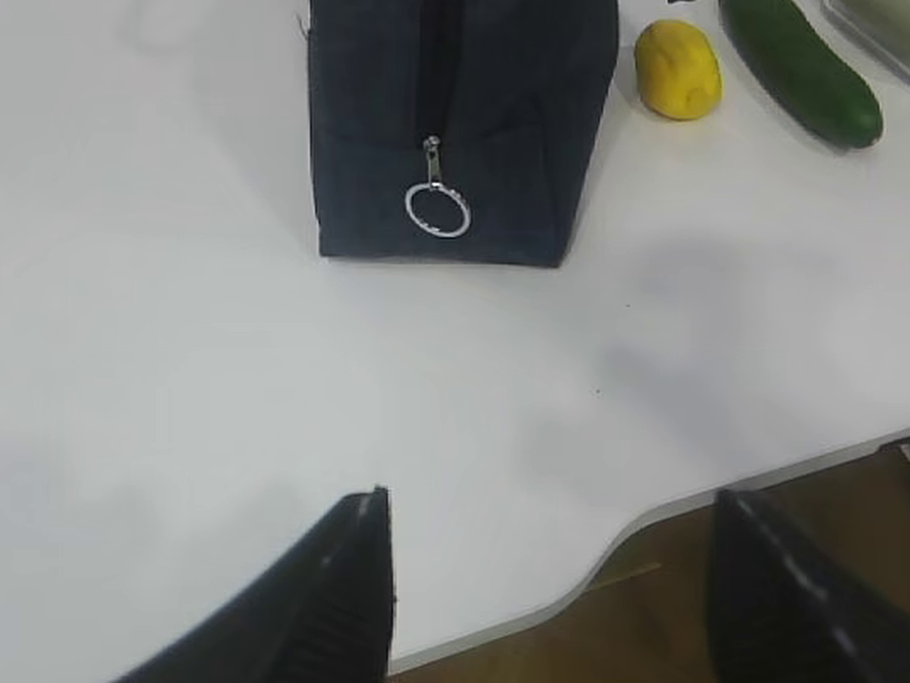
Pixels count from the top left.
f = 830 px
Prompt: what's the forward distance to the lemon from the fingertips along the gripper's axis
No need to be exact.
Response: 437 mm

Prompt: Let me know the depth of the bag at (461, 66). No need to be exact.
Response: 353 mm

Prompt: Should you shift left or right to be lined up with the bag at (461, 66)?
Response: left

Prompt: what sideways move puts the gripper in line with the lemon? No need to be exact.
Response: 84 mm right

